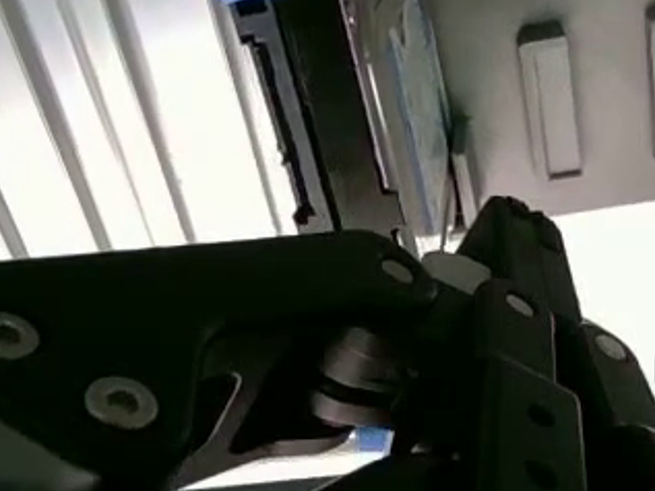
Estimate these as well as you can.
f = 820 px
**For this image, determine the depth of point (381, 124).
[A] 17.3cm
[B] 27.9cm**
A

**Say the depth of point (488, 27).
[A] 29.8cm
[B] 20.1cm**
A

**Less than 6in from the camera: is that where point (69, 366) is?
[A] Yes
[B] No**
A

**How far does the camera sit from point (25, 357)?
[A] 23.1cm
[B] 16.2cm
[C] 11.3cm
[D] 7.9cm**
D

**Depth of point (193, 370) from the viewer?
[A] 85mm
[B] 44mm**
A

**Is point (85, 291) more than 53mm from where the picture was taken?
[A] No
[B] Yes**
B

